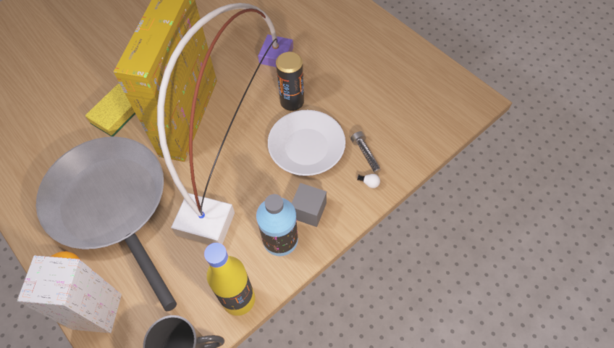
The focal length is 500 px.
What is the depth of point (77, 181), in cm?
101.6
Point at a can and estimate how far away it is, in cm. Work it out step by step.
Location: (290, 80)
Edges: (278, 82), (302, 80)
Size in the image = sqrt((302 - 278)^2 + (82 - 80)^2) = 24 px
Physical size: about 5.0 cm
Distance from the camera = focal length * physical size / size in the image = 500 * 5.0 / 24 = 104.2 cm
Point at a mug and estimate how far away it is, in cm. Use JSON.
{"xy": [178, 335], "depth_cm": 86.5}
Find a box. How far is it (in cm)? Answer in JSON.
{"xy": [152, 65], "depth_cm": 81.9}
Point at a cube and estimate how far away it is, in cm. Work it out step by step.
Location: (309, 204)
Edges: (302, 222), (314, 187)
Size in the image = sqrt((314 - 302)^2 + (222 - 187)^2) = 37 px
Physical size: about 6.9 cm
Distance from the camera = focal length * physical size / size in the image = 500 * 6.9 / 37 = 93.2 cm
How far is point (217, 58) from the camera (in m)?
1.174
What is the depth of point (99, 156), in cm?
103.4
